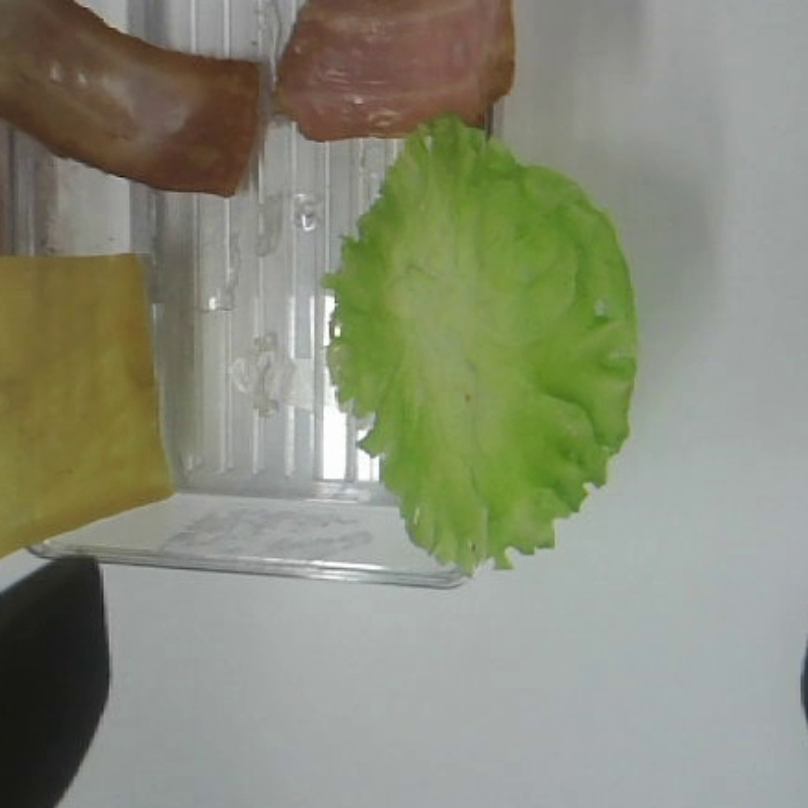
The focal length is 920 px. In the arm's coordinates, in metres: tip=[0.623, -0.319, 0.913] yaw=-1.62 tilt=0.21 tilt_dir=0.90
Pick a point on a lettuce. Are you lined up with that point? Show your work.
Lettuce: pixel (489, 339)
Spot straight below the gripper: (524, 413)
Error right in the image ≈ -0.010 m
Error up in the image ≈ 0.016 m
Image right, in the arm's axes = (cos(yaw), sin(yaw)) = (cos(-1.62), sin(-1.62)) = (-0.049, -0.999)
Image up, in the arm's axes = (-sin(yaw), cos(yaw)) = (0.999, -0.049)
Move = error right * image right + error up * image up = -0.010 * (-0.049, -0.999) + 0.016 * (0.999, -0.049) = (0.016, 0.009) m
Target = tip + move = (0.623, -0.319) + (0.016, 0.009) = (0.639, -0.310) m
Distance to move = sqrt(0.016^2 + 0.009^2) = 0.018 m
Lined up (within 0.02 m)? 0.018 < 0.02, so yes
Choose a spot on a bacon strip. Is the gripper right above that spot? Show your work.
Bacon strip: pixel (74, 80)
Spot straight below the gripper: (524, 413)
Error right in the image ≈ -0.133 m
Error up in the image ≈ 0.079 m
Image right, in the arm's axes = (cos(yaw), sin(yaw)) = (cos(-1.62), sin(-1.62)) = (-0.049, -0.999)
Image up, in the arm's axes = (-sin(yaw), cos(yaw)) = (0.999, -0.049)
Move = error right * image right + error up * image up = -0.133 * (-0.049, -0.999) + 0.079 * (0.999, -0.049) = (0.085, 0.129) m
Target = tip + move = (0.623, -0.319) + (0.085, 0.129) = (0.708, -0.190) m
Distance to move = sqrt(0.085^2 + 0.129^2) = 0.154 m
Lined up (within 0.02 m)? 0.154 >= 0.02, so no
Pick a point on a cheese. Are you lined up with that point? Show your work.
Cheese: pixel (37, 404)
Spot straight below the gripper: (524, 413)
Error right in the image ≈ -0.134 m
Error up in the image ≈ -0.008 m
Image right, in the arm's axes = (cos(yaw), sin(yaw)) = (cos(-1.62), sin(-1.62)) = (-0.049, -0.999)
Image up, in the arm's axes = (-sin(yaw), cos(yaw)) = (0.999, -0.049)
Move = error right * image right + error up * image up = -0.134 * (-0.049, -0.999) + (-0.008) * (0.999, -0.049) = (-0.001, 0.134) m
Target = tip + move = (0.623, -0.319) + (-0.001, 0.134) = (0.622, -0.185) m
Distance to move = sqrt((-0.001)^2 + 0.134^2) = 0.134 m
Lined up (within 0.02 m)? 0.134 >= 0.02, so no
